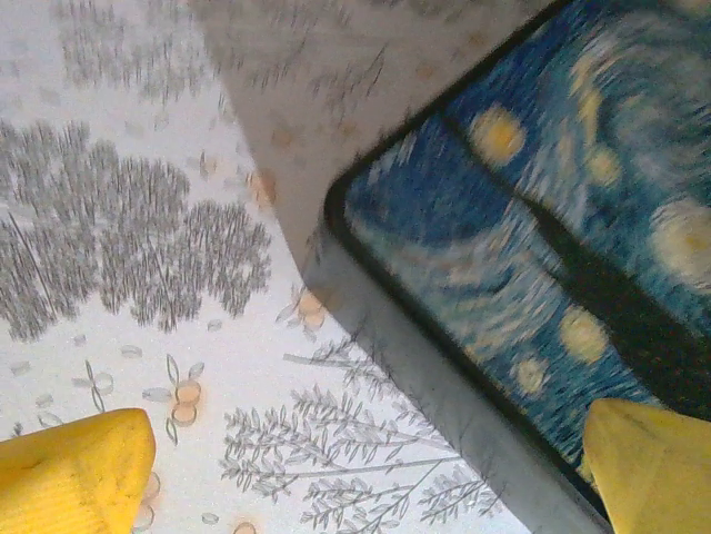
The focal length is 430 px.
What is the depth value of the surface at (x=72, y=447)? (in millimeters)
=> The estimated depth of the surface at (x=72, y=447) from the camera is 74mm.
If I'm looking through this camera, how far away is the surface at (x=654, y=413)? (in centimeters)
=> Relative to the camera, the surface at (x=654, y=413) sits at a depth of 8.2cm.
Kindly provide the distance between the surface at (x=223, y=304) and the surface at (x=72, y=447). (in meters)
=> The vector from the surface at (x=223, y=304) to the surface at (x=72, y=447) has a length of 0.111m.
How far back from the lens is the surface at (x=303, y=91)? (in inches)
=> From the viewpoint of this photo, the surface at (x=303, y=91) is 8.4in away.
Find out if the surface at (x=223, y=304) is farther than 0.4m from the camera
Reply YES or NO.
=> NO.
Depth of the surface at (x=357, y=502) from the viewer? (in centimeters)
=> From the lens, the surface at (x=357, y=502) is about 17.9cm away.
